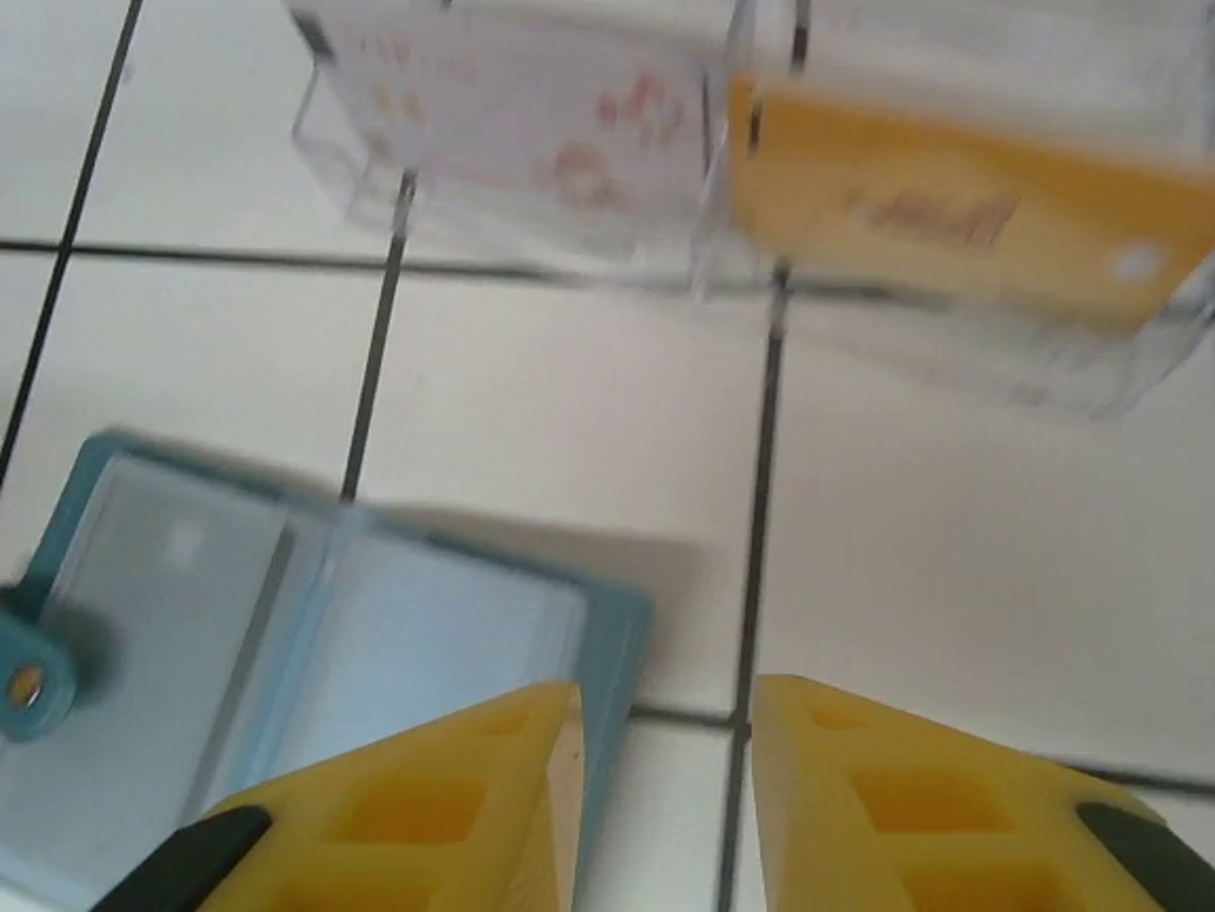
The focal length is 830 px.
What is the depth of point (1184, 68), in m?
0.193
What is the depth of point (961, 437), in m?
0.185
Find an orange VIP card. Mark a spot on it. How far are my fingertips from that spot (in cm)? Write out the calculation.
Where the fingertips would meet: pixel (668, 722), depth ≈ 9.3 cm
Orange VIP card: pixel (853, 186), depth ≈ 16.6 cm
Ahead = object depth - fingertip depth = 16.6 - 9.3 = 7.3 cm
Right of the fingertips ≈ 3.9 cm
Down from the fingertips ≈ -8.0 cm
Total distance = √(ahead² + right² + down²) = √(7.3² + 3.9² + (-8.0)²) = 11.5 cm
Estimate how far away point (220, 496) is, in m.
0.195
